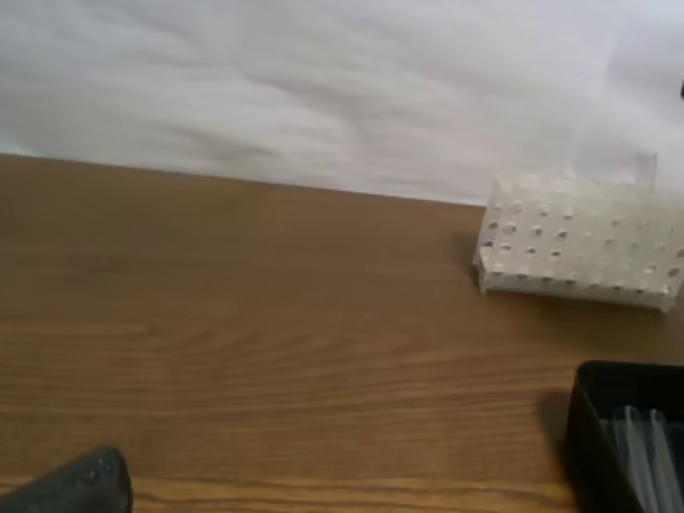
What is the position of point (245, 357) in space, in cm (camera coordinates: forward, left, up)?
(39.2, 6.2, -6.7)

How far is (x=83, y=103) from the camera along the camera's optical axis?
1.981 feet

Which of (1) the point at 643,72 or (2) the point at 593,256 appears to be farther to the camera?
(1) the point at 643,72

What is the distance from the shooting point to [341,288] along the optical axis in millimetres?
475

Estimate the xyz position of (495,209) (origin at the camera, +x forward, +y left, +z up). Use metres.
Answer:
(0.469, -0.127, 0.038)

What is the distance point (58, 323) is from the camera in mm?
405

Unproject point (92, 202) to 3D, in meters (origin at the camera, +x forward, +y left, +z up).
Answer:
(0.558, 0.224, 0.049)

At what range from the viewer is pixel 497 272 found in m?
0.486

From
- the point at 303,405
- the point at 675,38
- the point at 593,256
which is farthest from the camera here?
the point at 675,38

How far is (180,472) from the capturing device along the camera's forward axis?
0.308 m

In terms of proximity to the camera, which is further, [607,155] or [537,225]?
[607,155]

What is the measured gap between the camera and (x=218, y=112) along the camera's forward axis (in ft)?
1.992

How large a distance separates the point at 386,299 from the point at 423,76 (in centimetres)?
25.1

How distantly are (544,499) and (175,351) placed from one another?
24.5 centimetres

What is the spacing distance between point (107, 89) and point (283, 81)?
0.558 feet

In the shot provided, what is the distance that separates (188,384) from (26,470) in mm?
92

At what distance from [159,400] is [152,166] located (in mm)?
348

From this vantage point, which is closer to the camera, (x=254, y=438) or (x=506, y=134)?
(x=254, y=438)

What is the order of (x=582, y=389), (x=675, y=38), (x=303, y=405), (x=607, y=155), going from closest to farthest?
(x=582, y=389) < (x=303, y=405) < (x=675, y=38) < (x=607, y=155)

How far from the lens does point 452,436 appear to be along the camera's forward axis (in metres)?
0.346

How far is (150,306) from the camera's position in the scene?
430 mm

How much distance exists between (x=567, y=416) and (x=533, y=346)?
2.96 inches

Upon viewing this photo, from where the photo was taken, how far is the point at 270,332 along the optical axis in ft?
1.372
